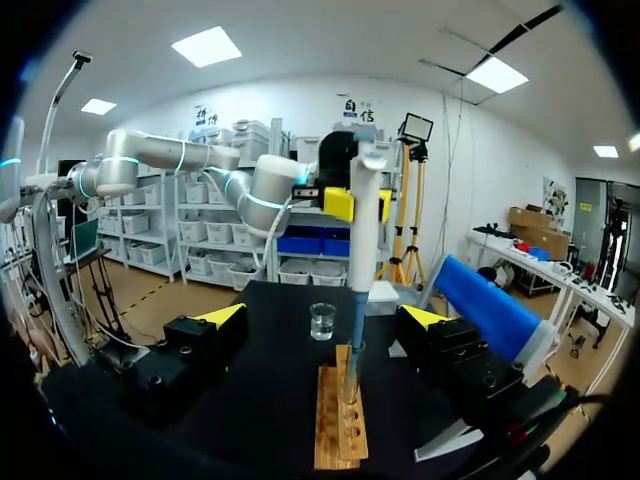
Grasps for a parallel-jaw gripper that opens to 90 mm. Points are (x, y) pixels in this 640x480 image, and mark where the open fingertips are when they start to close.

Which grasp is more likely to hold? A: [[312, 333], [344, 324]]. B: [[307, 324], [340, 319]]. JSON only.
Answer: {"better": "B", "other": "slips"}

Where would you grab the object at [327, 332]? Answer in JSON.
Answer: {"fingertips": [[306, 318], [338, 319]]}

